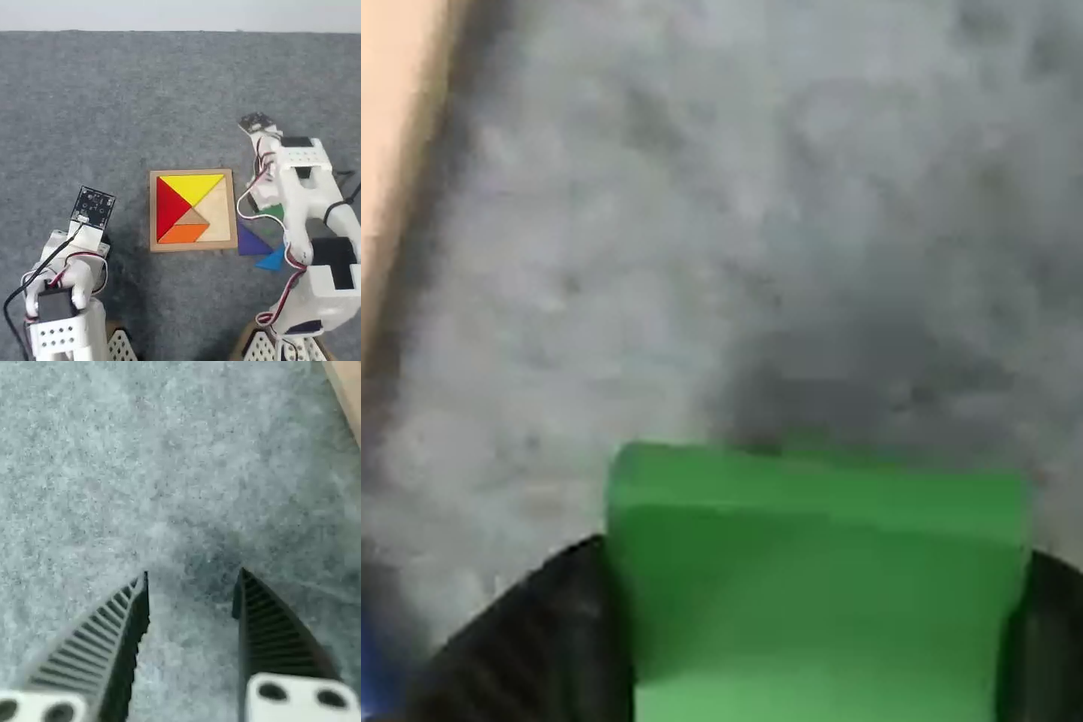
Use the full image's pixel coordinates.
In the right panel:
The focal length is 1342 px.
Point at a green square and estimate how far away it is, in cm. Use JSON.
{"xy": [816, 634], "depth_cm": 12.1}
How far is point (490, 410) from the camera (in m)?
0.131
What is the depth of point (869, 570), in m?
0.117
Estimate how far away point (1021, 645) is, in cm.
11.9
